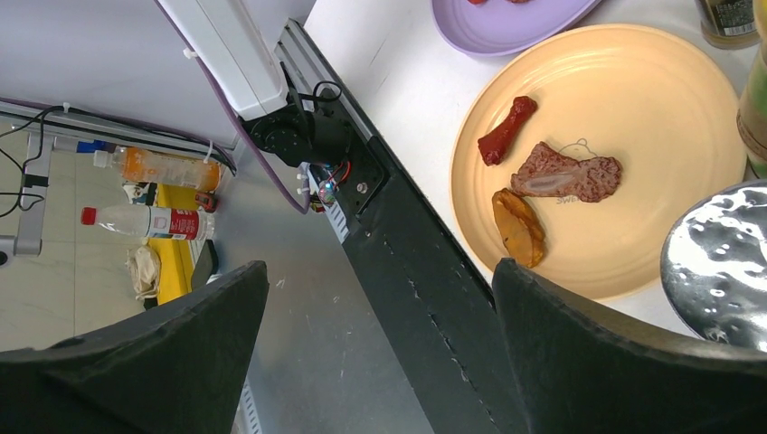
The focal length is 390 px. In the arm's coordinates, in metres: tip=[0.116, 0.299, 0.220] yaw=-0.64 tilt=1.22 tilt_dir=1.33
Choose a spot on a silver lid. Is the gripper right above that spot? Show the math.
Silver lid: at (714, 248)
Where the gripper would land: (583, 274)
Offset right in the picture ≈ 0.092 m
Offset up in the picture ≈ 0.004 m
Picture right, in the arm's axes = (cos(yaw), sin(yaw)) = (cos(-0.64), sin(-0.64)) = (0.802, -0.597)
Picture up, in the arm's axes = (-sin(yaw), cos(yaw)) = (0.597, 0.802)
Move = offset right × picture right + offset up × picture up = 0.092 × (0.802, -0.597) + 0.004 × (0.597, 0.802) = (0.076, -0.052) m
Target = tip + move = (0.116, 0.299) + (0.076, -0.052) = (0.192, 0.247) m
Distance to move = √(0.076² + (-0.052)²) = 0.092 m
Lined up (within 0.02 m)? 0.092 ≥ 0.02, so no
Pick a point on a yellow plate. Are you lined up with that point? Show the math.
Yellow plate: at (635, 97)
Where the gripper would land: (583, 274)
Offset right in the picture ≈ 0.046 m
Offset up in the picture ≈ 0.121 m
Picture right, in the arm's axes = (cos(yaw), sin(yaw)) = (cos(-0.64), sin(-0.64)) = (0.802, -0.597)
Picture up, in the arm's axes = (-sin(yaw), cos(yaw)) = (0.597, 0.802)
Move = offset right × picture right + offset up × picture up = 0.046 × (0.802, -0.597) + 0.121 × (0.597, 0.802) = (0.109, 0.070) m
Target = tip + move = (0.116, 0.299) + (0.109, 0.070) = (0.225, 0.369) m
Distance to move = √(0.109² + 0.070²) = 0.130 m
Lined up (within 0.02 m)? 0.130 ≥ 0.02, so no
